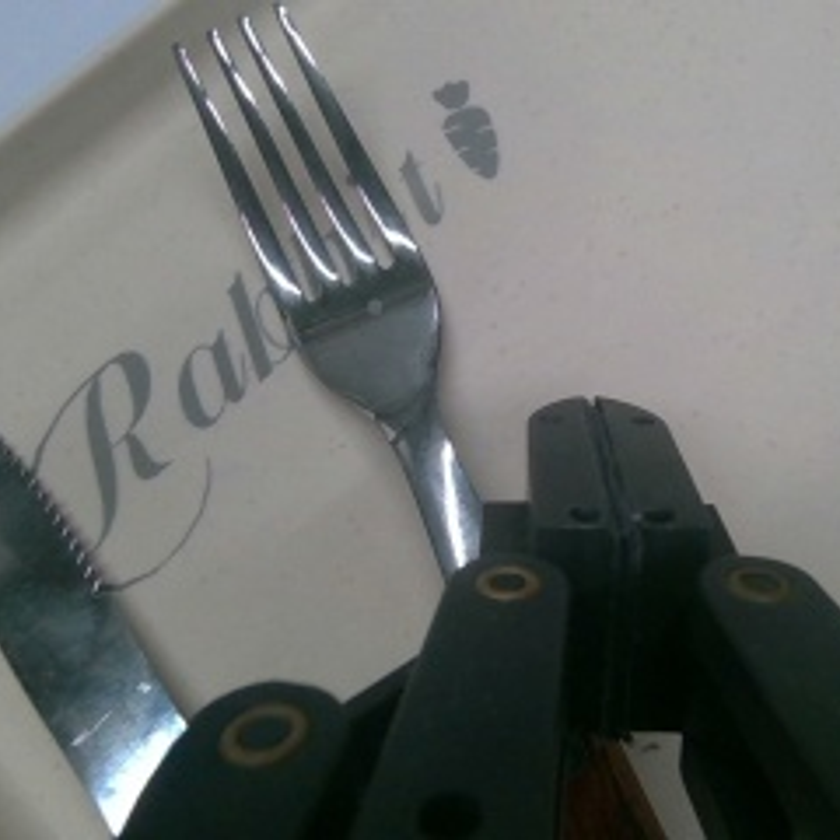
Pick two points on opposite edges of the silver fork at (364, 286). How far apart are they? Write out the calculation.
True size ≈ 2.4 cm
Edge pixels: (285, 323), (422, 261)
Apparent size = √((422 - 285)² + (323 - 261)²) = 150 px
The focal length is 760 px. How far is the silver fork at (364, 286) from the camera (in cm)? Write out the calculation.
Depth = focal length × true size / apparent size = 760 × 2.4 / 150 = 12.2 cm
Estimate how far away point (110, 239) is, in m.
0.127
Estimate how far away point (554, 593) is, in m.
0.069
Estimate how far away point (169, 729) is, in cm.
10.5
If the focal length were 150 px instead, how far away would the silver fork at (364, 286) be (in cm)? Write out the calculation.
Depth = focal length × true size / apparent size = 150 × 2.4 / 150 = 2.4 cm
